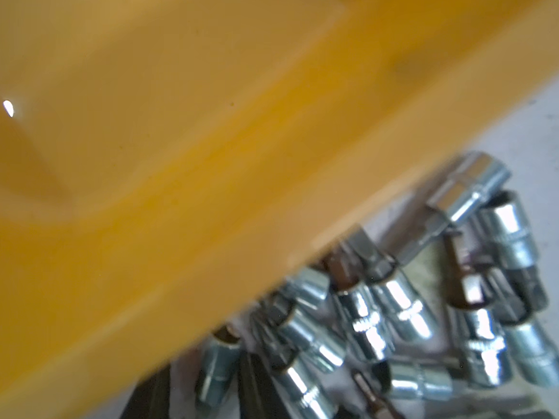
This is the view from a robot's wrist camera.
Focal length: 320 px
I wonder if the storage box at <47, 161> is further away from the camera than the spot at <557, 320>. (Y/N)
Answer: N
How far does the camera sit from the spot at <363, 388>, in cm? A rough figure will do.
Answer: Maybe 10 cm.
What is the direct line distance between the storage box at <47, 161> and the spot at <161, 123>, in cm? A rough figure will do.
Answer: Best guess: 3 cm.
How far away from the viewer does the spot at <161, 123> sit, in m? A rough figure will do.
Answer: It's roughly 0.08 m from the lens.
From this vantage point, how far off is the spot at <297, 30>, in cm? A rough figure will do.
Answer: Around 9 cm.
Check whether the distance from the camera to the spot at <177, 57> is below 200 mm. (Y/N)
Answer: Y
